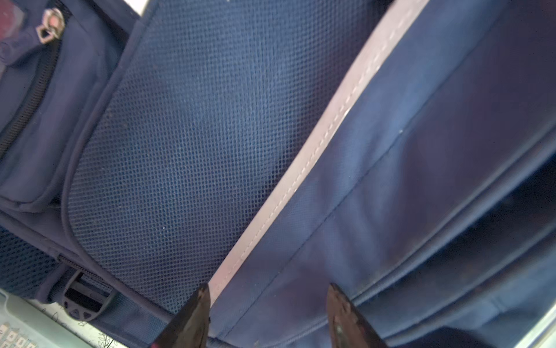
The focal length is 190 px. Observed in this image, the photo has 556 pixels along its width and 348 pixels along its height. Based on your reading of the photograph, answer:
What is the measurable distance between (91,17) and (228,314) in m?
0.171

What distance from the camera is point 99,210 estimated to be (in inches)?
4.11

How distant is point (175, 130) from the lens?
0.321 feet

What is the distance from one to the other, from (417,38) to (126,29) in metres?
0.135

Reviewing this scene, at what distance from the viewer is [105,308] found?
140 millimetres

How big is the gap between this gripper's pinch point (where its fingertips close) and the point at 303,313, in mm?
29

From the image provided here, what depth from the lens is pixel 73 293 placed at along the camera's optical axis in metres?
0.138

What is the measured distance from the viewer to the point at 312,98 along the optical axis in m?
0.088

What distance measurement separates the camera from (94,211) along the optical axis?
0.105 metres

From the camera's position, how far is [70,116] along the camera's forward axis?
0.377 feet

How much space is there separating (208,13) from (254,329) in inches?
6.10

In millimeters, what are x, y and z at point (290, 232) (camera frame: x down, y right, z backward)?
(24, 11, -102)

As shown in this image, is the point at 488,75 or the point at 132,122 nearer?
the point at 488,75

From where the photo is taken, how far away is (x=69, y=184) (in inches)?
4.05

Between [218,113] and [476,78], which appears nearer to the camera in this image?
[476,78]

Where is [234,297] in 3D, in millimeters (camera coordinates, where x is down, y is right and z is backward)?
(62, -21, -113)

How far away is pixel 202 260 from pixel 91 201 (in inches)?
2.60

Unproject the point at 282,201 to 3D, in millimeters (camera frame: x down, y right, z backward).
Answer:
(9, 6, -99)

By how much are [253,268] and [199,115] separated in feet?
0.264

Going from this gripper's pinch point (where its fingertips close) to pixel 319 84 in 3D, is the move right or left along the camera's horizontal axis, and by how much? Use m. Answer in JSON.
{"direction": "right", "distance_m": 0.022}

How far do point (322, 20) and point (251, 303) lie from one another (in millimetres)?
137

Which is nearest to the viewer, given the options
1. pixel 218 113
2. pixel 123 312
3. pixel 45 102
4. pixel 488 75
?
pixel 488 75

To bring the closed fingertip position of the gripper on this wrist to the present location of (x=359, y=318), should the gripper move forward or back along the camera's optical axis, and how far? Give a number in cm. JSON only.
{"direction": "back", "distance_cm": 2.5}

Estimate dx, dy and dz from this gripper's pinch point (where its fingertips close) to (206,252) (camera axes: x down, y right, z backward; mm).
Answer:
(-15, -34, -13)

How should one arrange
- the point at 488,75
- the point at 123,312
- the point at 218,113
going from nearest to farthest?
the point at 488,75
the point at 218,113
the point at 123,312

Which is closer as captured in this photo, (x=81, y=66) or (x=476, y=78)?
(x=476, y=78)

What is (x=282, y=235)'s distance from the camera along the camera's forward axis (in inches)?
4.04
